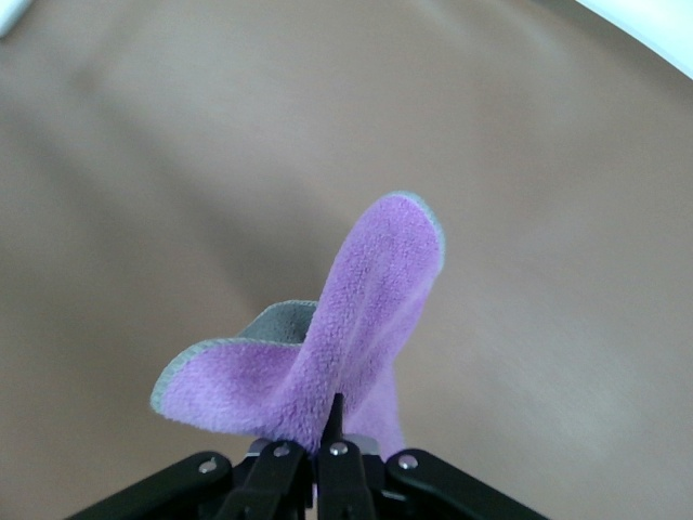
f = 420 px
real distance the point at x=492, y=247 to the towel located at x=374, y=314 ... 307mm.
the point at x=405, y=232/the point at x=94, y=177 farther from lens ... The point at x=94, y=177.
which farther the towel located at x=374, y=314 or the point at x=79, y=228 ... The point at x=79, y=228.
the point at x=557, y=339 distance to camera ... 419mm.
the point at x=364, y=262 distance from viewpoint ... 164mm.
